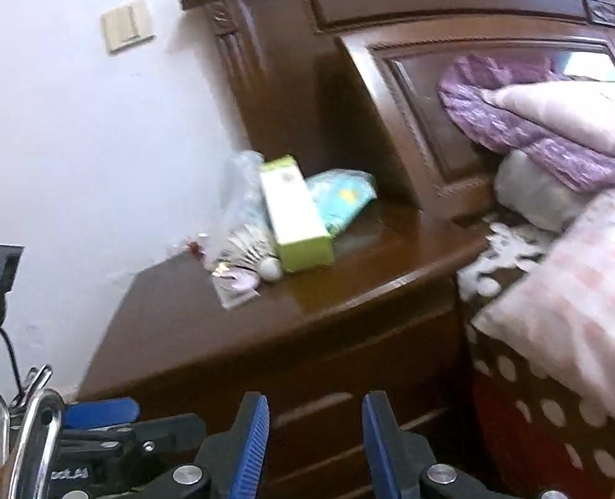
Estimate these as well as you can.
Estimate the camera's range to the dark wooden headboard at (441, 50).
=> 56.1 centimeters
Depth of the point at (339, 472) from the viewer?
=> 44.0 centimeters
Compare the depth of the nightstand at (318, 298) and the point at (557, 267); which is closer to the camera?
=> The point at (557, 267)
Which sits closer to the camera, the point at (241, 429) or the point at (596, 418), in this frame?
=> The point at (241, 429)
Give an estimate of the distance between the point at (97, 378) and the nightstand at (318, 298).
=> 24.4 centimeters
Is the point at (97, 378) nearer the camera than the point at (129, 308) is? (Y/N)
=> Y
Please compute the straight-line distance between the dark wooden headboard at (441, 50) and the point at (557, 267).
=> 45.5 centimeters
